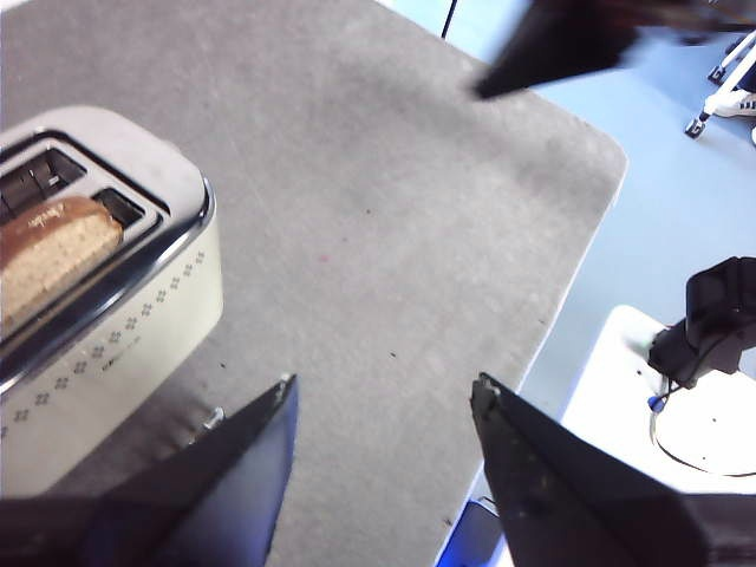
Q1. Would the gripper have to move left or right to meet the toaster located at (95,295)? Reply in plain English.
A1. Left for the toaster located at (95,295).

Q2. Would the gripper have to move left or right to meet the bread located at (54,252)? Reply in plain English.
A2. Left for the bread located at (54,252).

Q3. Moving forward 0.1 m along where it's aimed, does the hand stay short of the toaster located at (95,295)?
A3. yes

Q4. How far ahead of the fingertips, along the gripper's axis, is the bread located at (54,252)? Reply in plain English.
A4. The bread located at (54,252): 0.171 m.

